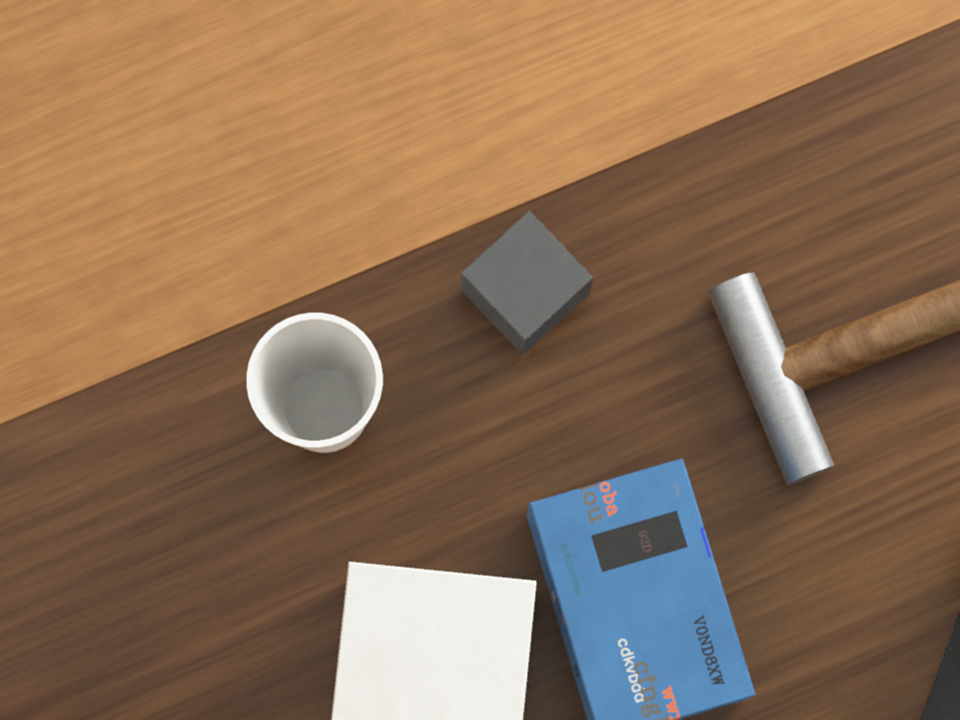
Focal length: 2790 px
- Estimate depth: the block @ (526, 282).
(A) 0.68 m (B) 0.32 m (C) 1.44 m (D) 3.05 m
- (C) 1.44 m
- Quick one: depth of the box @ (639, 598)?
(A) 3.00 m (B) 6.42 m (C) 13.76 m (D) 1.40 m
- (D) 1.40 m
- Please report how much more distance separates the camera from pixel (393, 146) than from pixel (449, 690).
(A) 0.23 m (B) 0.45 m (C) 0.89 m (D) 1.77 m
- (C) 0.89 m
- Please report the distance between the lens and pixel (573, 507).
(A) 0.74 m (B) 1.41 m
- (B) 1.41 m
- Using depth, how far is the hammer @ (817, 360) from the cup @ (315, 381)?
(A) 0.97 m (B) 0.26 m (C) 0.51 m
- (B) 0.26 m
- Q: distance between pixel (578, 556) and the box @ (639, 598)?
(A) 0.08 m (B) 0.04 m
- (B) 0.04 m
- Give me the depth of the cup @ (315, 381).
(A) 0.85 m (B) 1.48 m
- (B) 1.48 m
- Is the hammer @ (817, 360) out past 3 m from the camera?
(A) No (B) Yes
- (A) No
